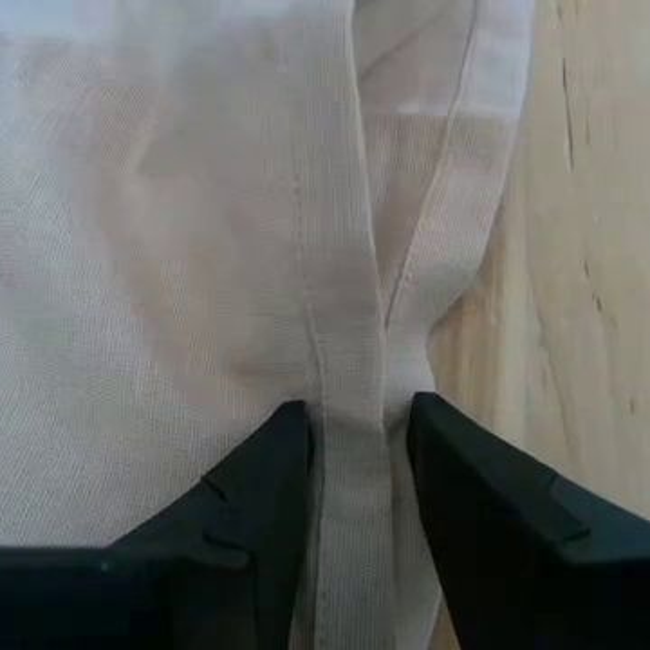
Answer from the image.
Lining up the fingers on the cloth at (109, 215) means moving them 5.0 cm left and 3.7 cm up.
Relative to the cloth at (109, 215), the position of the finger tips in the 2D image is lower.
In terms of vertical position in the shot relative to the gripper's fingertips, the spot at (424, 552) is further down.
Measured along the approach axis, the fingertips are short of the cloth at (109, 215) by 2.1 cm.
